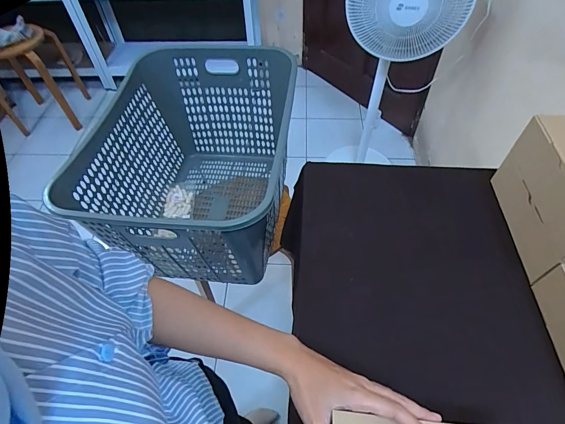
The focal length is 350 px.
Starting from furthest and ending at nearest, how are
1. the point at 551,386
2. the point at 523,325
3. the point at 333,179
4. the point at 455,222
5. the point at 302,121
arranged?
the point at 302,121 → the point at 333,179 → the point at 455,222 → the point at 523,325 → the point at 551,386

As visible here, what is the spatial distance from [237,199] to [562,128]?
2.545ft

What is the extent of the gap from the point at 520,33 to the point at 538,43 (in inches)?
3.18

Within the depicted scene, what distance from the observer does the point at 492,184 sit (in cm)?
63.8

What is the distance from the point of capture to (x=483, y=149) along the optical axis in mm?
1550

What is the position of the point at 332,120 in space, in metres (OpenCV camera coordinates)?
(0.291, -0.533, 2.058)

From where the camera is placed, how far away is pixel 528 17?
1043mm

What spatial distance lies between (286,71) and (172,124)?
0.427 meters

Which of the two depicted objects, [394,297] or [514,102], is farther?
[514,102]

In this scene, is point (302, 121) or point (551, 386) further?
point (302, 121)

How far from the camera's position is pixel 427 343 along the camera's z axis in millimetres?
475

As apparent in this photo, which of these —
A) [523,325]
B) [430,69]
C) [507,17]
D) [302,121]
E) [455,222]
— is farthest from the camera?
[302,121]

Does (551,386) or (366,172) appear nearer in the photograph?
(551,386)

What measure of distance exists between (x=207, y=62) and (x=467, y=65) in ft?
3.009

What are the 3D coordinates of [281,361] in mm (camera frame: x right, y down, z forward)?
(-1, 154, 365)

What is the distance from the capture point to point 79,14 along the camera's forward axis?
5.856 feet

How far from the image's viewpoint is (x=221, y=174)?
1.122 metres

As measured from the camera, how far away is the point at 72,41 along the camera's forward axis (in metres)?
1.867

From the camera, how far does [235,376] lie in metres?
1.144

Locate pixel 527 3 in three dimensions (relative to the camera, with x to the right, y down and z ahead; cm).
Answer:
(69.9, -59.6, 101.0)

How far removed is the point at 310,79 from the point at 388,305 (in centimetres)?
199.2

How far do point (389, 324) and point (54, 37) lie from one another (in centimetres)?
217.7

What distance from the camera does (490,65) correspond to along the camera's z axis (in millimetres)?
1225
